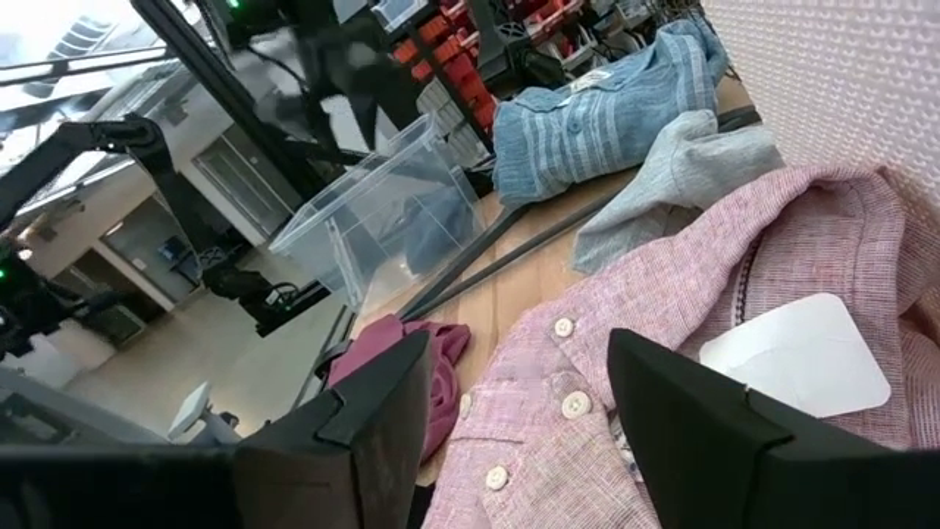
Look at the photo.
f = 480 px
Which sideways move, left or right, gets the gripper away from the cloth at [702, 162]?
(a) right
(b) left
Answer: (b)
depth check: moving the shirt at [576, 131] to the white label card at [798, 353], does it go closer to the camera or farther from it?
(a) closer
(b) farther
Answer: (a)
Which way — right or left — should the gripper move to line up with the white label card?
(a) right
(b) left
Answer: (a)
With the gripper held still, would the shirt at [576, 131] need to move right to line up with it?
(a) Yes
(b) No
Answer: (b)
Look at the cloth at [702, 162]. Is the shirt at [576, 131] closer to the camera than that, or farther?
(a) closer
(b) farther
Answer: (b)
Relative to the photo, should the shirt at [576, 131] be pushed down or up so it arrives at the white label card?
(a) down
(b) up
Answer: (a)
